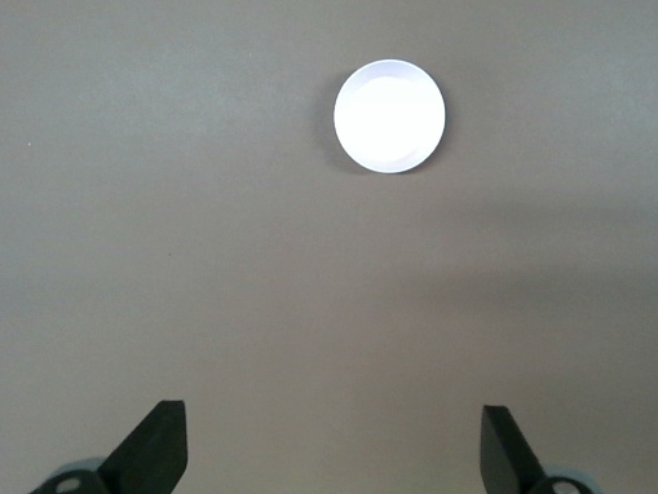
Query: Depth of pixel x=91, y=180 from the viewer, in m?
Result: About 0.620 meters from the camera.
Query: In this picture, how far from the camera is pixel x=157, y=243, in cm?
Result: 62.9 centimeters or so.
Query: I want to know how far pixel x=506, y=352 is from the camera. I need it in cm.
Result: That's 62.1 centimeters.
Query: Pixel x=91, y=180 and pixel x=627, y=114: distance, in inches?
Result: Close to 25.2 inches.
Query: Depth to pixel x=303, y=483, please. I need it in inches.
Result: The depth is 26.7 inches.
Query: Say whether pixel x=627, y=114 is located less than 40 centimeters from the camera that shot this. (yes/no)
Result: No.
